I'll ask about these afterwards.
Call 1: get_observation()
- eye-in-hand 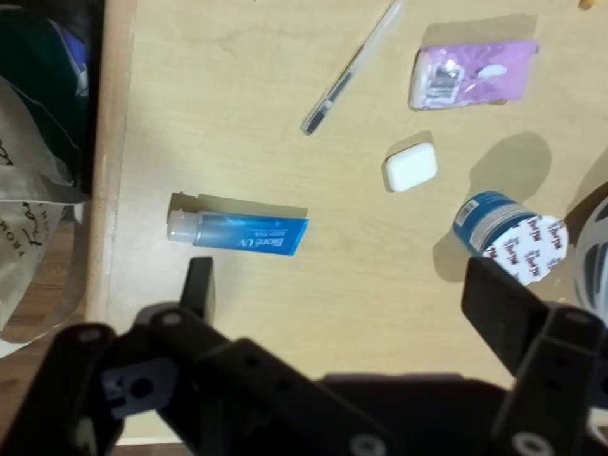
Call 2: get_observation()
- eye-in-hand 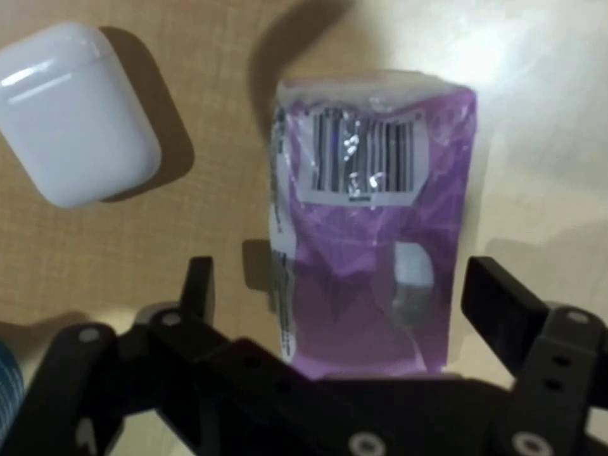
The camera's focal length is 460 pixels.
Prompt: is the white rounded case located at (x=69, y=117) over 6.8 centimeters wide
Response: no

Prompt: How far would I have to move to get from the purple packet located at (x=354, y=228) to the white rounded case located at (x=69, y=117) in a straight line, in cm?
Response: 9.7 centimeters

